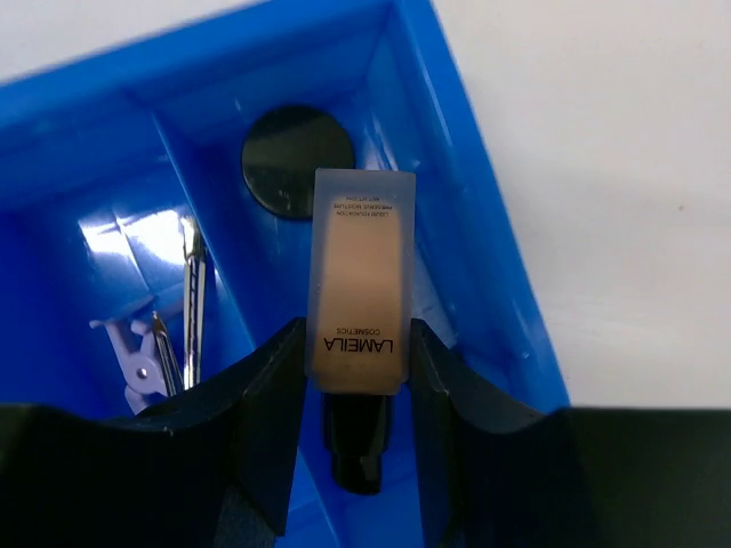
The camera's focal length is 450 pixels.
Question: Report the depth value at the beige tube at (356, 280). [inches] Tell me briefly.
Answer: Measured from the camera, the beige tube at (356, 280) is 5 inches away.

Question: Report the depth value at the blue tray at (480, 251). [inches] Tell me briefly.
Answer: Measured from the camera, the blue tray at (480, 251) is 6 inches away.

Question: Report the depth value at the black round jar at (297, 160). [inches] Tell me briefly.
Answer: Measured from the camera, the black round jar at (297, 160) is 7 inches away.

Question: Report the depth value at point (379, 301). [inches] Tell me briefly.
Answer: Measured from the camera, point (379, 301) is 5 inches away.

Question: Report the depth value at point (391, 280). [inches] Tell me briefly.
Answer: Measured from the camera, point (391, 280) is 5 inches away.

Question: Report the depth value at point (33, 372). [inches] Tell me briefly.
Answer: Measured from the camera, point (33, 372) is 7 inches away.

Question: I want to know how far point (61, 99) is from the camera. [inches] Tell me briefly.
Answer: Measured from the camera, point (61, 99) is 5 inches away.

